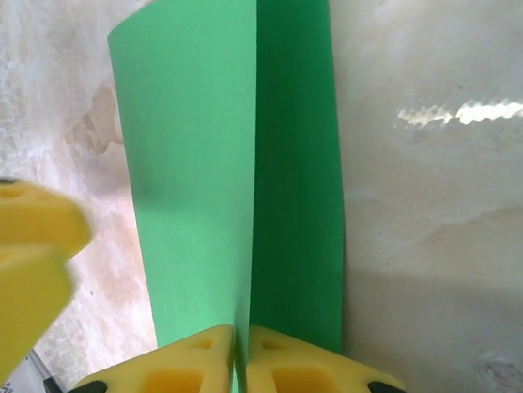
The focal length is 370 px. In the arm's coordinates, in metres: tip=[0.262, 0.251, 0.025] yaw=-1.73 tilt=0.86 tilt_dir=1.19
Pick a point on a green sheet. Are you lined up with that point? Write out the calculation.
Green sheet: pixel (192, 56)
Spot straight below the gripper: (281, 318)
Offset right in the image ≈ -0.030 m
Offset up in the image ≈ 0.070 m
Image right, in the arm's axes = (cos(yaw), sin(yaw)) = (cos(-1.73), sin(-1.73)) = (-0.159, -0.987)
Image up, in the arm's axes = (-sin(yaw), cos(yaw)) = (0.987, -0.159)
Move = offset right × image right + offset up × image up = -0.030 × (-0.159, -0.987) + 0.070 × (0.987, -0.159) = (0.074, 0.018) m
New position = tip + move = (0.262, 0.251) + (0.074, 0.018) = (0.336, 0.269) m
Distance to move = √(0.074² + 0.018²) = 0.076 m
Lined up (within 0.02 m)? 0.076 ≥ 0.02, so no
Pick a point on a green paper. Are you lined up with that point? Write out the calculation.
Green paper: pixel (298, 226)
Spot straight below the gripper: (281, 318)
Offset right in the image ≈ 0.008 m
Offset up in the image ≈ 0.031 m
Image right, in the arm's axes = (cos(yaw), sin(yaw)) = (cos(-1.73), sin(-1.73)) = (-0.159, -0.987)
Image up, in the arm's axes = (-sin(yaw), cos(yaw)) = (0.987, -0.159)
Move = offset right × image right + offset up × image up = 0.008 × (-0.159, -0.987) + 0.031 × (0.987, -0.159) = (0.029, -0.013) m
New position = tip + move = (0.262, 0.251) + (0.029, -0.013) = (0.291, 0.238) m
Distance to move = √(0.029² + (-0.013)²) = 0.032 m
Lined up (within 0.02 m)? 0.032 ≥ 0.02, so no
